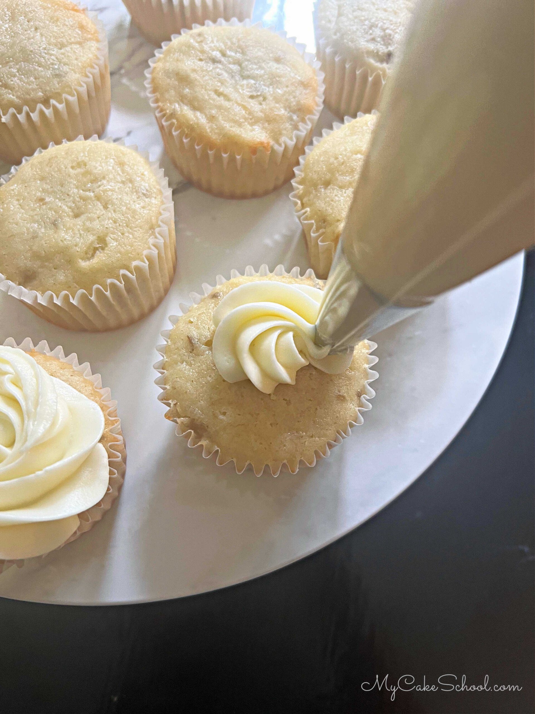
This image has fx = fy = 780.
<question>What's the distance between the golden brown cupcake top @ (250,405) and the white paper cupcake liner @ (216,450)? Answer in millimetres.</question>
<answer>23 millimeters</answer>
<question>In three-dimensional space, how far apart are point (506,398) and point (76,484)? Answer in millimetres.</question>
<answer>189 millimeters</answer>
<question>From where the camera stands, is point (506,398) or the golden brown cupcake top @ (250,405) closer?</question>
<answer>the golden brown cupcake top @ (250,405)</answer>
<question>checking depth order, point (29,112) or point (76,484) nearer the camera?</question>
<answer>point (76,484)</answer>
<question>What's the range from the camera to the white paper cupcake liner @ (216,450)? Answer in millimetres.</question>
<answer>260 millimeters</answer>
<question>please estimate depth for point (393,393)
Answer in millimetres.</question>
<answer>280 millimeters</answer>
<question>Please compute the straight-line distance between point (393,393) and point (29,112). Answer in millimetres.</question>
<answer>168 millimeters</answer>
